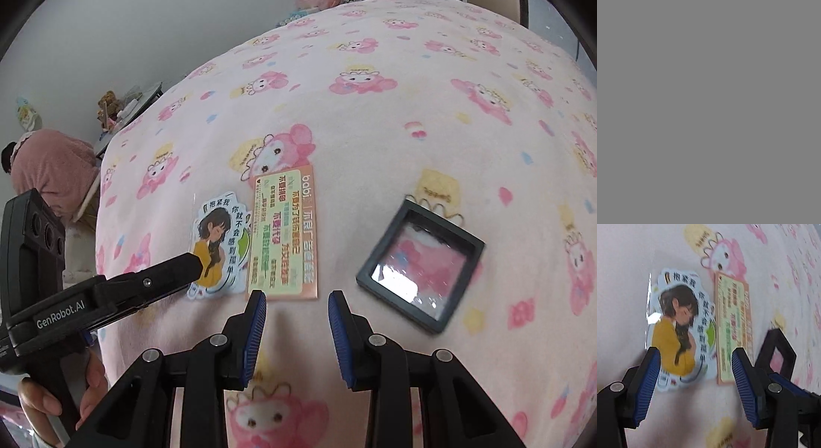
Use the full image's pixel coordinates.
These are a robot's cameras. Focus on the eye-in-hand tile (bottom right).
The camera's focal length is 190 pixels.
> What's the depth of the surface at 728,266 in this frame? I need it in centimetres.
19.3 cm
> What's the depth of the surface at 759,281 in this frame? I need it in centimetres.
24.2 cm
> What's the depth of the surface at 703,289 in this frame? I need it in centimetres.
16.0 cm
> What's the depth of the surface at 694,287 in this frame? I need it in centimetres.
15.3 cm
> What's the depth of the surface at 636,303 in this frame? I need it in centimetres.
11.5 cm
